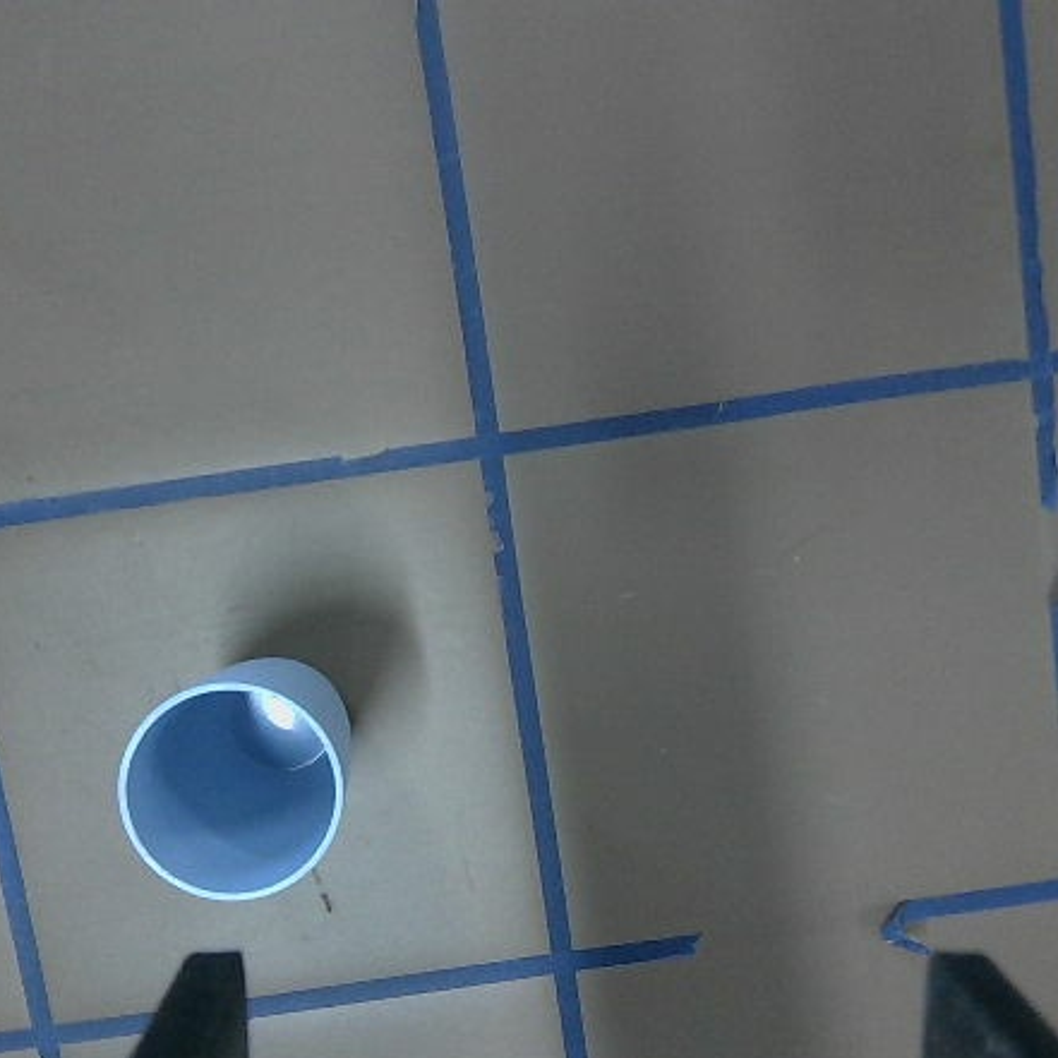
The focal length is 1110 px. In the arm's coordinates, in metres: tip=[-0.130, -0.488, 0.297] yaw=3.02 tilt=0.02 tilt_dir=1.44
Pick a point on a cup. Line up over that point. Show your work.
Cup: at (231, 780)
Spot straight below the gripper: (524, 613)
Gap right in the picture ≈ -0.129 m
Gap up in the picture ≈ -0.068 m
Picture right, in the arm's axes = (cos(yaw), sin(yaw)) = (cos(3.02), sin(3.02)) = (-0.993, 0.121)
Picture up, in the arm's axes = (-sin(yaw), cos(yaw)) = (-0.121, -0.993)
Move = gap right · picture right + gap up · picture up = -0.129 · (-0.993, 0.121) + (-0.068) · (-0.121, -0.993) = (0.136, 0.052) m
Goal = tip + move = (-0.130, -0.488) + (0.136, 0.052) = (0.006, -0.436) m
Distance to move = √(0.136² + 0.052²) = 0.146 m
Lined up before moving (within 0.02 m)? 0.146 ≥ 0.02, so no
